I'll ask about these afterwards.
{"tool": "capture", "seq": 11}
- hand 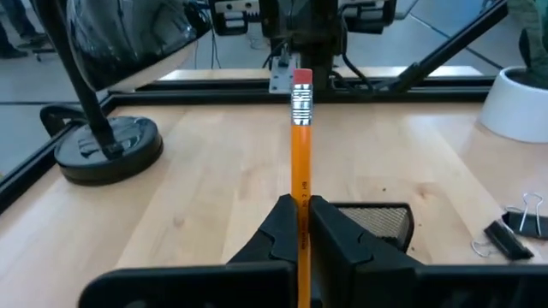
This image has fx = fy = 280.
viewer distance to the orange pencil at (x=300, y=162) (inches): 4.0
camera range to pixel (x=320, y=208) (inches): 3.6
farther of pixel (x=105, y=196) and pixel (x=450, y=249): pixel (x=105, y=196)
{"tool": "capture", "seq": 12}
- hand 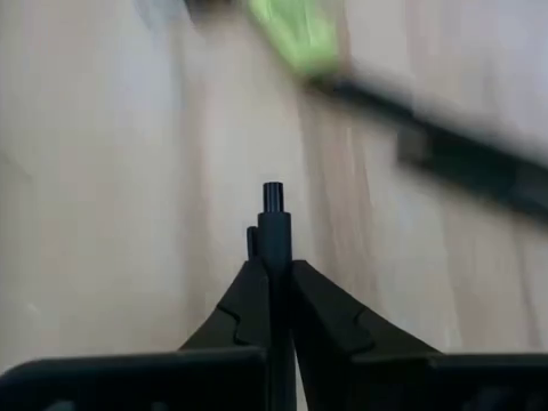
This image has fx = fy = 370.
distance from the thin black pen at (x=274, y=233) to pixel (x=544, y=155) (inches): 4.3
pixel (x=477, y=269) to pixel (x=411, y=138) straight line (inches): 2.0
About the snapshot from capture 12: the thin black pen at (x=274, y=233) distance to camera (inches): 4.1
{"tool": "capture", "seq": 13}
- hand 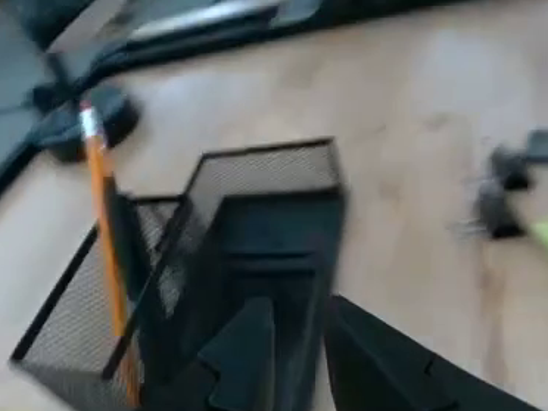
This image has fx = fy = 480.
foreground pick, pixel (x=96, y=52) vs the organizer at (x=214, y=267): organizer at (x=214, y=267)
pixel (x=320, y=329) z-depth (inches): 10.9
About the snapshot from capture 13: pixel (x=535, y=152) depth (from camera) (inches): 12.7
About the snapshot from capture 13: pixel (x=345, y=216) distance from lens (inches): 13.5
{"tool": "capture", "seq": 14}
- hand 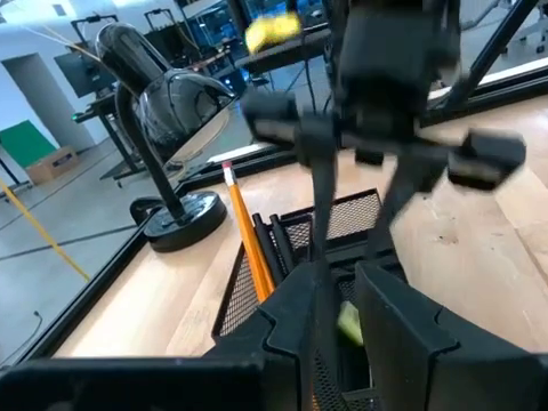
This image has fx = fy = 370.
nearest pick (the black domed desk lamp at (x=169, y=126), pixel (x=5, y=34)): black domed desk lamp at (x=169, y=126)
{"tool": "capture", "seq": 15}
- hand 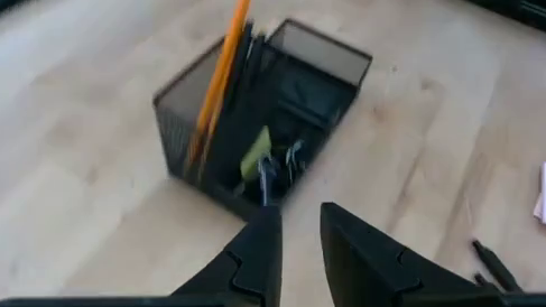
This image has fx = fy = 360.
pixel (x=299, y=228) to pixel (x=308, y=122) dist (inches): 4.5
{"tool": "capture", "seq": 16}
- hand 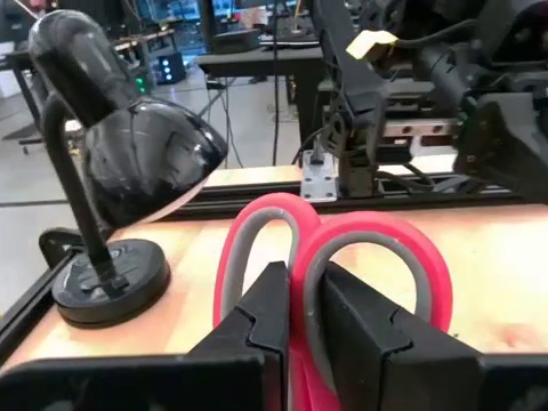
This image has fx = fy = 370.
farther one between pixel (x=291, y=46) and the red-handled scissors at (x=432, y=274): pixel (x=291, y=46)
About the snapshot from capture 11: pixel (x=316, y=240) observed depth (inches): 3.4
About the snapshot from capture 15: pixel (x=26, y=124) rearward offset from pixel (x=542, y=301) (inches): 11.8
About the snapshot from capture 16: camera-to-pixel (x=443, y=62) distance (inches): 10.4
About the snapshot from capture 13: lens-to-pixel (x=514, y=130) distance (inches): 14.0
